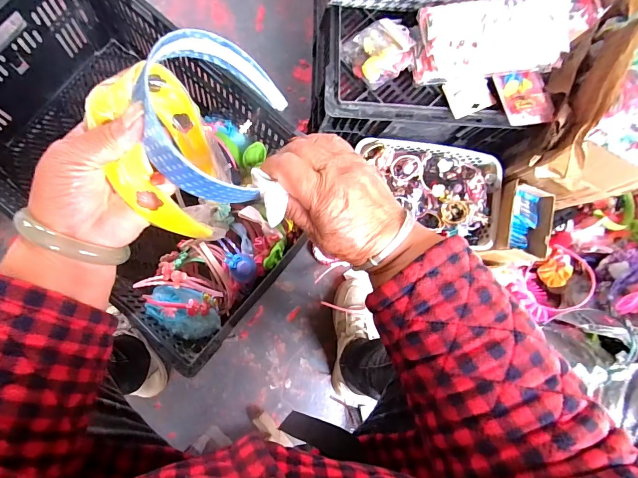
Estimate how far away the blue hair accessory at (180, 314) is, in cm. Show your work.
Opposite edges: (144, 306), (220, 320)
Real span ~ 13.3 cm
Span in the image = sqrt((220 - 144)**2 + (320 - 306)**2) = 77 px
Focal length ~ 370 px
Distance = focal length * real span / span in the image = 370 * 13.3 / 77 = 63.9 cm
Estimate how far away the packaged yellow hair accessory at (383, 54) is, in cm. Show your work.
Opposite edges: (351, 71), (411, 33)
Real span ~ 11.5 cm
Span in the image = sqrt((411 - 351)**2 + (71 - 33)**2) = 71 px
Distance = focal length * real span / span in the image = 370 * 11.5 / 71 = 59.9 cm
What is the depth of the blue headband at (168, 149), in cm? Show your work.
Opposite edges: (228, 40), (181, 190)
Real span ~ 11.3 cm
Span in the image = sqrt((228 - 181)**2 + (190 - 40)**2) = 157 px
Distance = focal length * real span / span in the image = 370 * 11.3 / 157 = 26.6 cm
